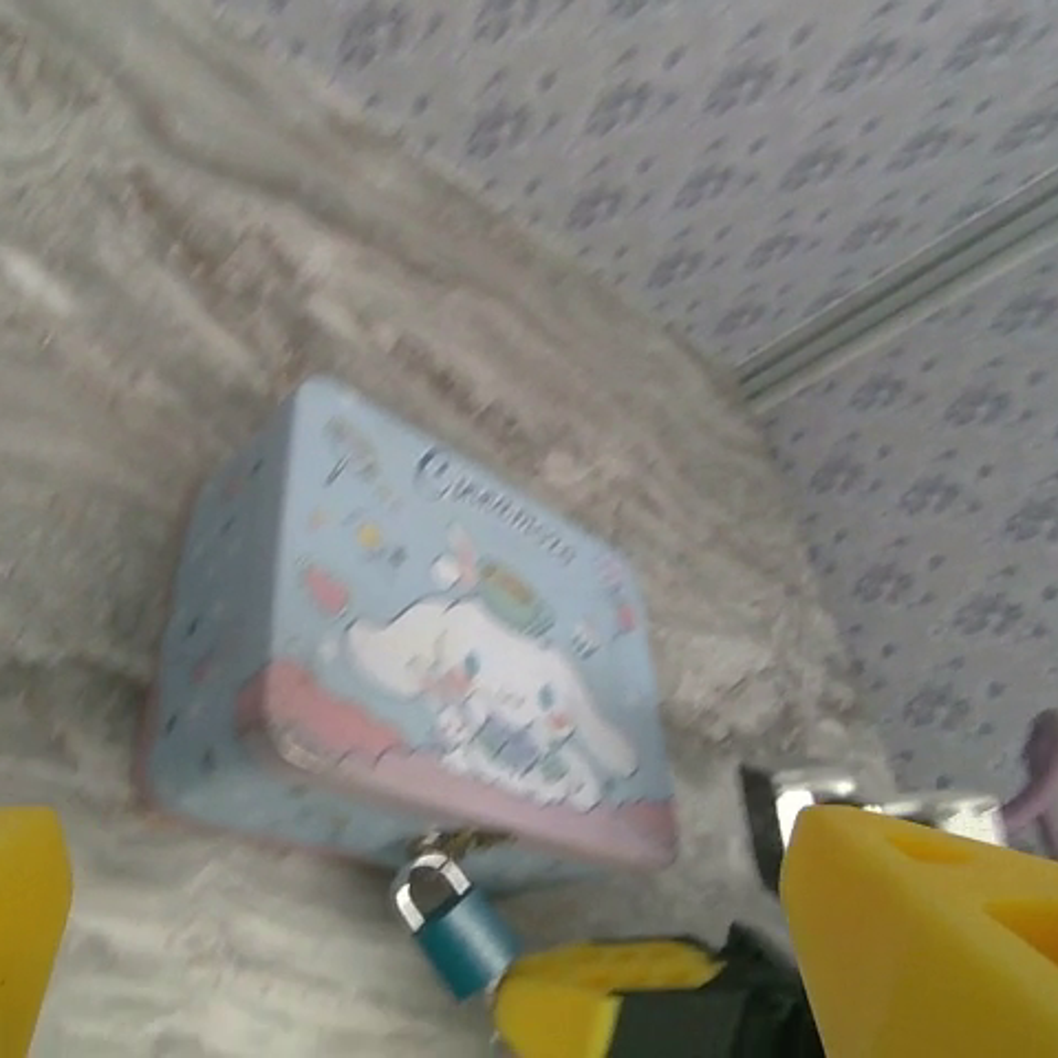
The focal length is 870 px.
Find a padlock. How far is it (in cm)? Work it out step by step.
Position in the image: (468, 942)
Opposite edges: (408, 865), (496, 982)
Span in the image = sqrt((496 - 408)**2 + (982 - 865)**2) = 146 px
Actual span ~ 4.2 cm
Distance from the camera = focal length * actual span / span in the image = 870 * 4.2 / 146 = 25.0 cm
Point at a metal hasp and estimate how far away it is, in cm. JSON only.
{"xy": [776, 794], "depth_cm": 26.6}
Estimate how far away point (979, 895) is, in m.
0.069
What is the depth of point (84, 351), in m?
0.317
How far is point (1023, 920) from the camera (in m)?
0.068
